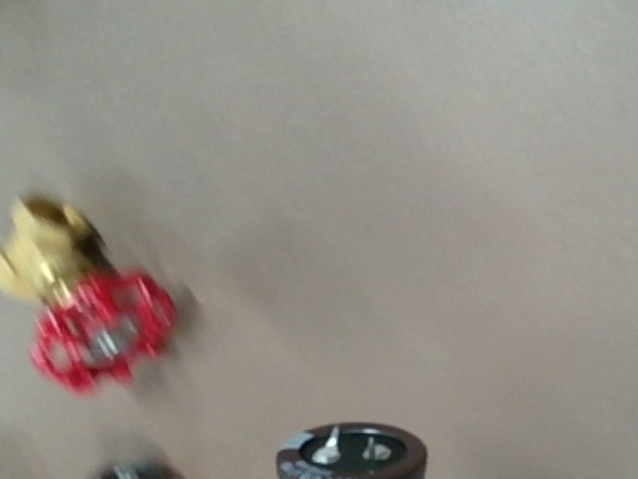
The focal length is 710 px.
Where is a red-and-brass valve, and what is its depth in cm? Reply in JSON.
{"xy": [106, 319], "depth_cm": 23.8}
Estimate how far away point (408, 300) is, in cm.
24.7
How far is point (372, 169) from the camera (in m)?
0.242
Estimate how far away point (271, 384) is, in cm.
26.9
